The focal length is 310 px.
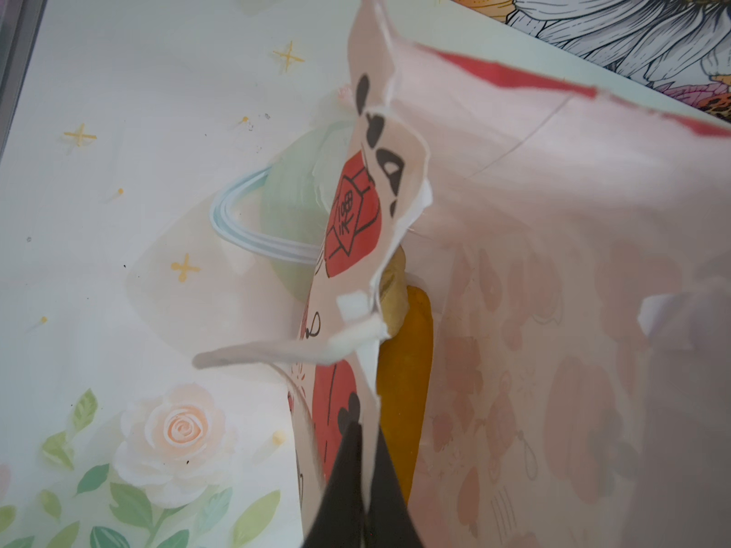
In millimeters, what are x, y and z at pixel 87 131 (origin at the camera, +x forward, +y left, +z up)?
(263, 242, 116)

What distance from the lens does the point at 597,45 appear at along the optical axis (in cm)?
36.7

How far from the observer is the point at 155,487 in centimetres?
27.1

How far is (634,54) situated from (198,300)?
56.4 centimetres

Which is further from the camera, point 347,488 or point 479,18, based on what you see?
point 479,18

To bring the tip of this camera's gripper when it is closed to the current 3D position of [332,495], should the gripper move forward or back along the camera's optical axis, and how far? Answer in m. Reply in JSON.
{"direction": "back", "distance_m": 0.029}

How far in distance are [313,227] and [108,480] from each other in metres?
0.267

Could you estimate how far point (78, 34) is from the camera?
263mm

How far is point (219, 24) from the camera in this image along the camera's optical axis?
0.943 ft

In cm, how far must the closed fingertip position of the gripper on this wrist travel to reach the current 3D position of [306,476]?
5.0

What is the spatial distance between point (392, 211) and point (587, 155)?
0.054 m

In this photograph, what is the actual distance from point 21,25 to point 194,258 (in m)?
0.238

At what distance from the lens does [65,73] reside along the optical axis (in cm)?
26.0

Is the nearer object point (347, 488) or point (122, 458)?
point (347, 488)

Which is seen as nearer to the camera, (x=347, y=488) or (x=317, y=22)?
(x=347, y=488)

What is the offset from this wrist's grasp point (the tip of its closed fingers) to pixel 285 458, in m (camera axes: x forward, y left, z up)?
(0.199, 0.076, -0.116)

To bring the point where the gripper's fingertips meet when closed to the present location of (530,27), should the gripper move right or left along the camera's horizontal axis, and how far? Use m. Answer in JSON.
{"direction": "right", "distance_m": 0.197}

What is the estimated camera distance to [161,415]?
273 millimetres

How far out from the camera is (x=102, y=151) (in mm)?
265

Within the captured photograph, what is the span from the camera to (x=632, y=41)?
1.163 ft

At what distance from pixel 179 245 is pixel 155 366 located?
0.331 feet

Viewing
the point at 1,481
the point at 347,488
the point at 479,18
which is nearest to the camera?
the point at 347,488

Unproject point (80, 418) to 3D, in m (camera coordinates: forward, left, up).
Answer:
(0.259, 0.238, -0.113)

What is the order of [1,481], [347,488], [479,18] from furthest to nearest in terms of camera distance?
[479,18]
[1,481]
[347,488]

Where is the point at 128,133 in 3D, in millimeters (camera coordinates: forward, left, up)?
(270, 211, 117)

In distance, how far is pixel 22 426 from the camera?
0.251 meters

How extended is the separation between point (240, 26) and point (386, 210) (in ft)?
1.052
